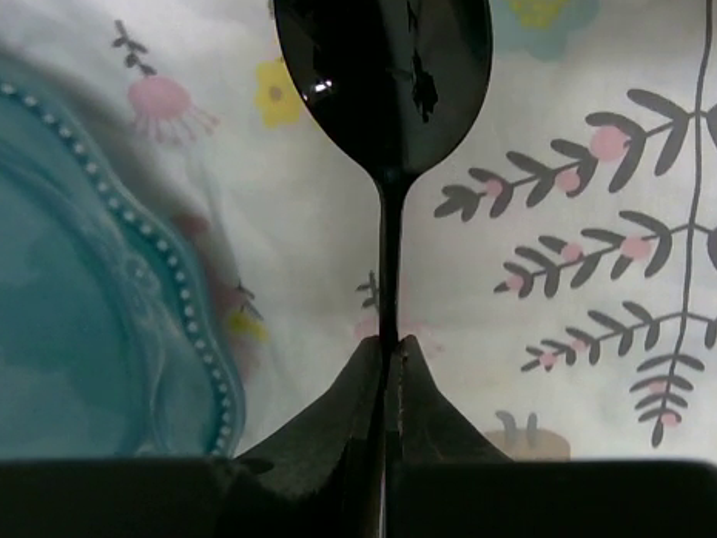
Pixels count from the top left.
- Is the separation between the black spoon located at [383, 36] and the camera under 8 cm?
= nope
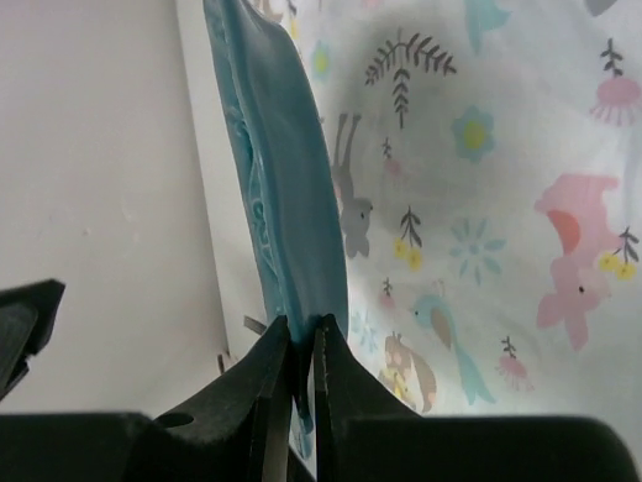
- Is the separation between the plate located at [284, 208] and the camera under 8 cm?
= nope
